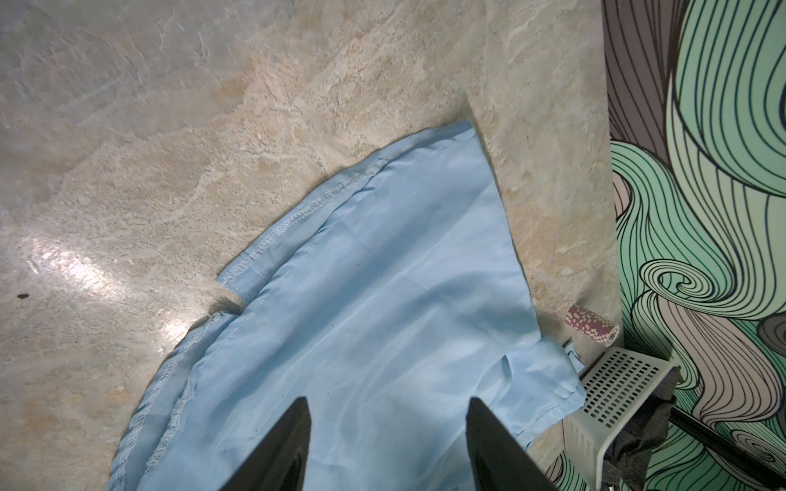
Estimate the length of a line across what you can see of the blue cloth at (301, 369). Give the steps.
Physical span ≈ 42.0 cm
Edge pixels: (120, 446), (524, 277)
Span in the image = √((524 - 120)² + (446 - 277)²) = 438 px
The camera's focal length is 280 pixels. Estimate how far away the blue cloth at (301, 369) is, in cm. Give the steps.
Depth = focal length · physical span / span in the image = 280 · 42.0 / 438 = 26.8 cm
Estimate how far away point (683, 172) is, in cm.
37.2
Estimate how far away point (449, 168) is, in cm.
26.2
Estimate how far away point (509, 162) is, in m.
0.31
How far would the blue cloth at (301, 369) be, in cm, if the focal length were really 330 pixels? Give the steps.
Depth = focal length · physical span / span in the image = 330 · 42.0 / 438 = 31.6 cm
